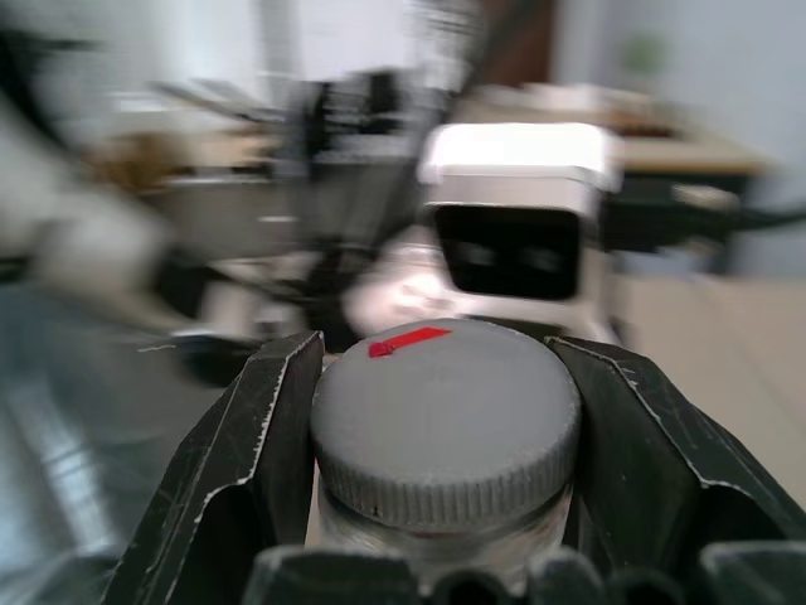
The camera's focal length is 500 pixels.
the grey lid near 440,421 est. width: 4.2 cm
